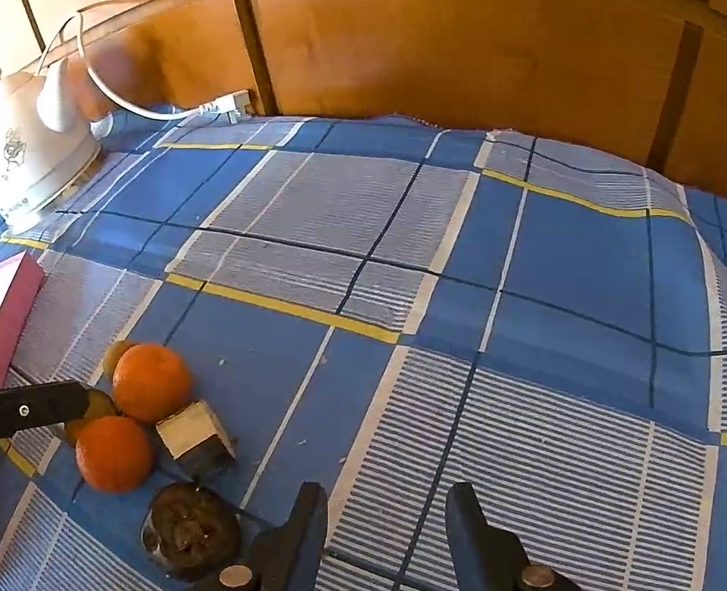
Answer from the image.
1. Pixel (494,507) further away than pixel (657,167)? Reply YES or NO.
NO
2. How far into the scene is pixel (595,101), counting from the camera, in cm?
30.2 centimetres
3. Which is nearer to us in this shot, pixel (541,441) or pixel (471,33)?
pixel (541,441)
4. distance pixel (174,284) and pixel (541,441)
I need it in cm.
24.0 centimetres
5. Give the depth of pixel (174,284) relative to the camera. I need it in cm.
27.0 centimetres
